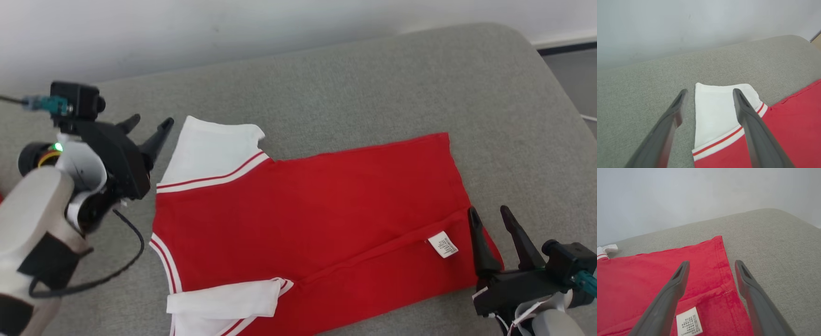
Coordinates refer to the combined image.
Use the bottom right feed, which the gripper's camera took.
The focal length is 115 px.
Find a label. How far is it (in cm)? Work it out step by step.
Location: (688, 323)
Edge pixels: (677, 325), (699, 319)
Size in pixels = √((699 - 677)² + (325 - 319)²) = 23 px
Physical size ≈ 2.5 cm
Depth = focal length × physical size / size in pixels = 115 × 2.5 / 23 = 12.5 cm
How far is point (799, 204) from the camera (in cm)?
58.9
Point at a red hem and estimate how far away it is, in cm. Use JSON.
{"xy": [725, 277], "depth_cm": 16.9}
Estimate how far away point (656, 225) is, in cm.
58.0
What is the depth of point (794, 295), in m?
0.140
